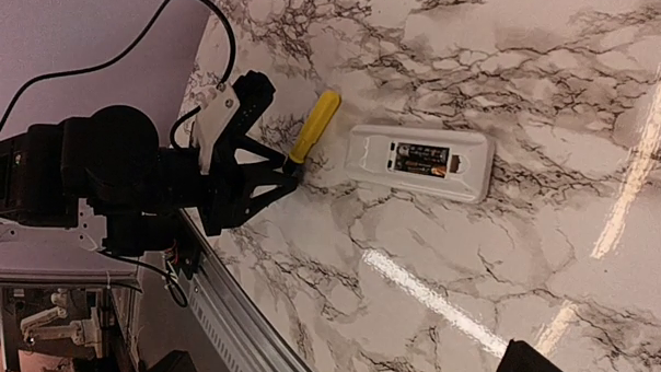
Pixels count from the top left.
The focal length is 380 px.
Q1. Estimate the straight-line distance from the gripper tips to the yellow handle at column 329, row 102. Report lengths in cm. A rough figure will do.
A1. 30 centimeters.

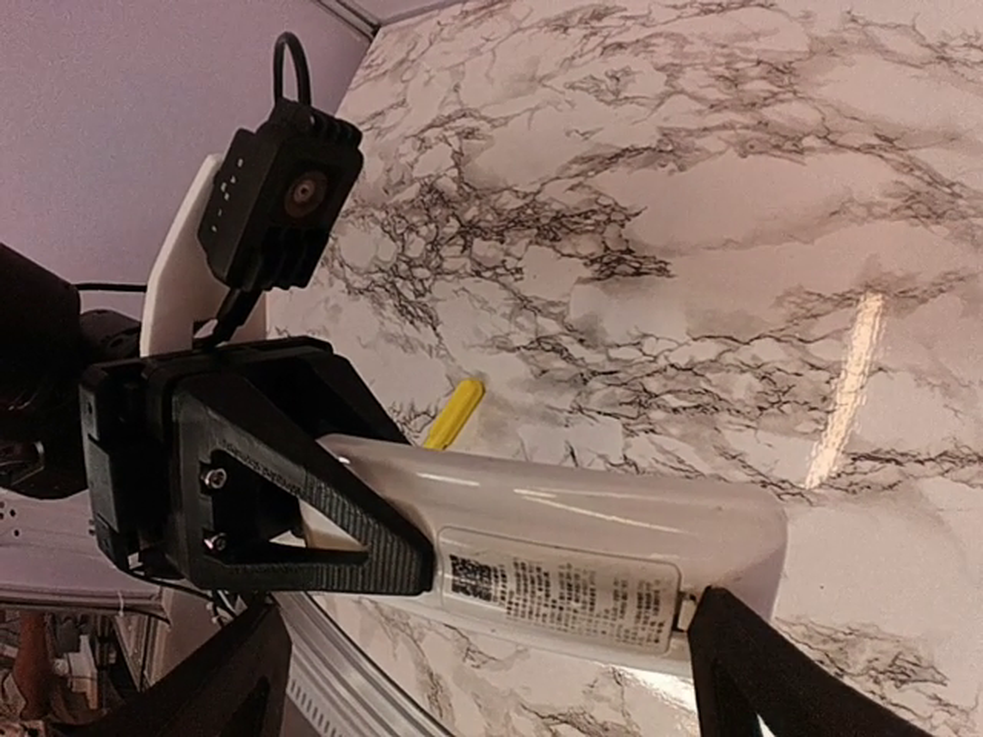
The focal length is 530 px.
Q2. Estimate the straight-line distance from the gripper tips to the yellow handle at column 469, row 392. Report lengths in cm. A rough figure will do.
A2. 31 centimeters.

